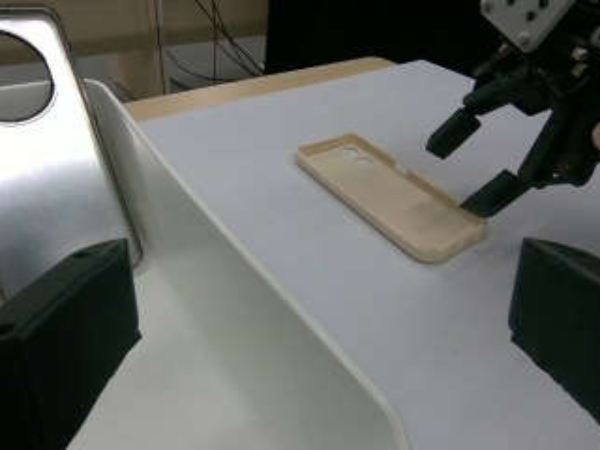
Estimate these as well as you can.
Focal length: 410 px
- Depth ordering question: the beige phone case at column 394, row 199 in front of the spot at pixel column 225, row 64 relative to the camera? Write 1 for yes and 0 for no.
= 1
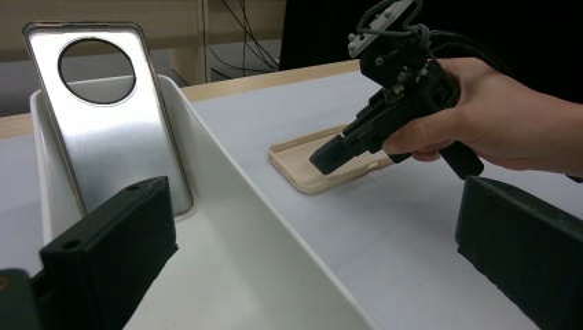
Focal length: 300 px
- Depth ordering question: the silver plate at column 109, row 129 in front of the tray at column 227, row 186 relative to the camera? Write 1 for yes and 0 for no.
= 0
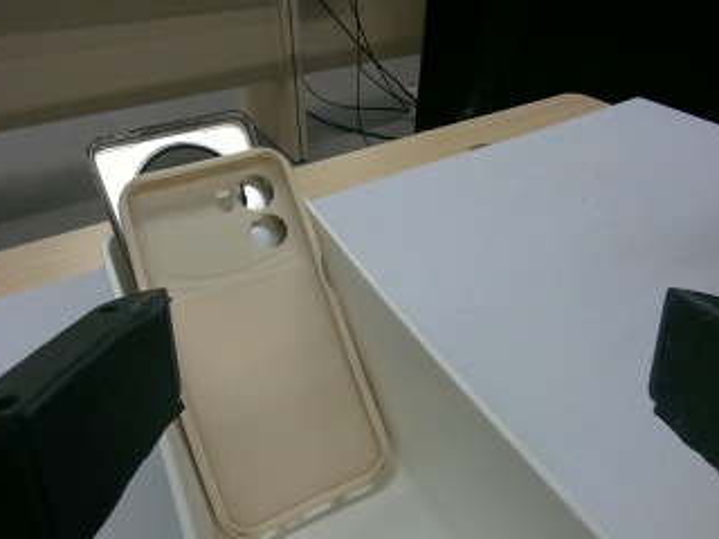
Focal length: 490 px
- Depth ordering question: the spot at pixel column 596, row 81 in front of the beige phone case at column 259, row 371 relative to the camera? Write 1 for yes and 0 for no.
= 0
